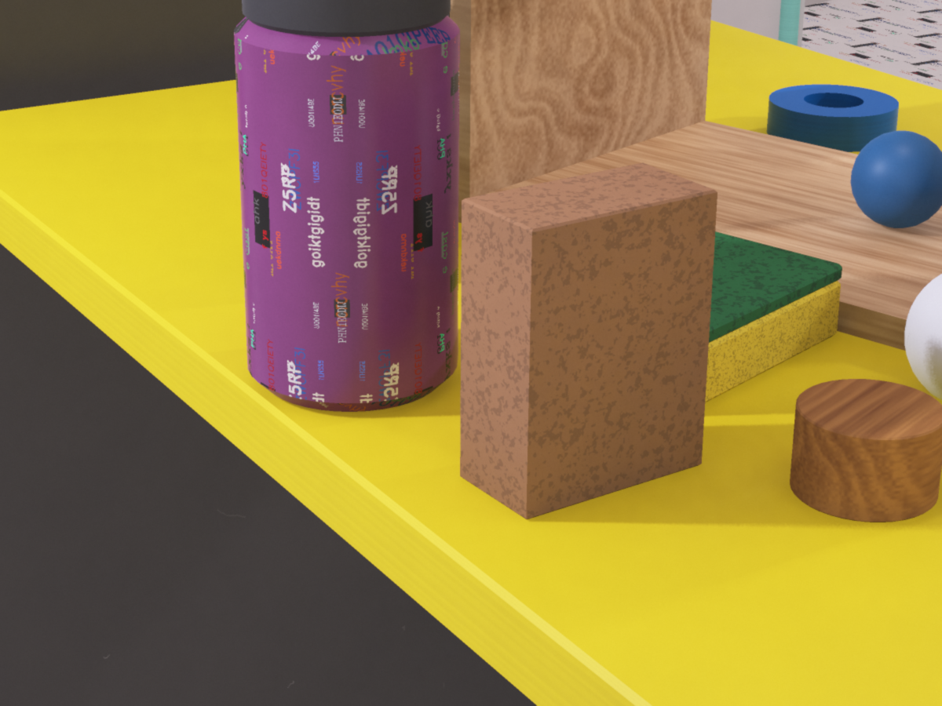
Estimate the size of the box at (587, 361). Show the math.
Physical span ≈ 10.6 cm
Endpoints: (586, 499), (589, 173)
Apparent span = √((589 - 586)² + (499 - 173)²) = 326 px
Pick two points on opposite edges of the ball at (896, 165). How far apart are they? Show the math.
Physical span ≈ 4.2 cm
Endpoints: (896, 131), (896, 227)
Apparent span = 227 - 131 = 96 px
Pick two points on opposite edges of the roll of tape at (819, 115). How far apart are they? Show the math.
Physical span ≈ 6.8 cm
Endpoints: (768, 111), (896, 123)
Apparent span = √((896 - 768)² + (123 - 111)²) = 129 px
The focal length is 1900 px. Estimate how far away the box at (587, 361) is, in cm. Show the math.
Depth = focal length × physical span / apparent span = 1900 × 10.6 / 326 = 61.8 cm
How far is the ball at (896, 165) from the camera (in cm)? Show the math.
Depth = focal length × physical span / apparent span = 1900 × 4.2 / 96 = 83.1 cm
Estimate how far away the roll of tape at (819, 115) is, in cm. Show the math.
Depth = focal length × physical span / apparent span = 1900 × 6.8 / 129 = 100.2 cm
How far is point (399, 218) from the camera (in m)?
0.654
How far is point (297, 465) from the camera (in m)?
0.674
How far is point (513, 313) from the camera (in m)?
0.585
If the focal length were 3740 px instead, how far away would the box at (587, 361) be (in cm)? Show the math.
Depth = focal length × physical span / apparent span = 3740 × 10.6 / 326 = 121.6 cm
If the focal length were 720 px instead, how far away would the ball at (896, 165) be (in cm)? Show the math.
Depth = focal length × physical span / apparent span = 720 × 4.2 / 96 = 31.5 cm
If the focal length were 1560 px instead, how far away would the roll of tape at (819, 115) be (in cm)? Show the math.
Depth = focal length × physical span / apparent span = 1560 × 6.8 / 129 = 82.2 cm
